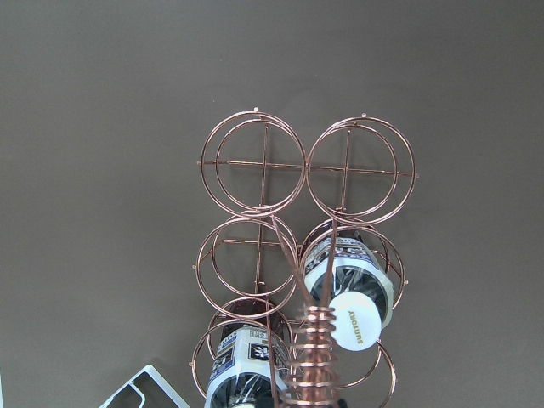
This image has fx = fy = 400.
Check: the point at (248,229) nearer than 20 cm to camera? No.
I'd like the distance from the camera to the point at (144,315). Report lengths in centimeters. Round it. Around 47 cm.
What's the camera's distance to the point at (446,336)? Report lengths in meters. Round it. Around 0.44 m.
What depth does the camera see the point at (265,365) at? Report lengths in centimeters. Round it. Around 31 cm.
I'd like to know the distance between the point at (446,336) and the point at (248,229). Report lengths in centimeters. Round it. Around 25 cm.
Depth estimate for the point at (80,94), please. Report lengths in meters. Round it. Around 0.45 m.
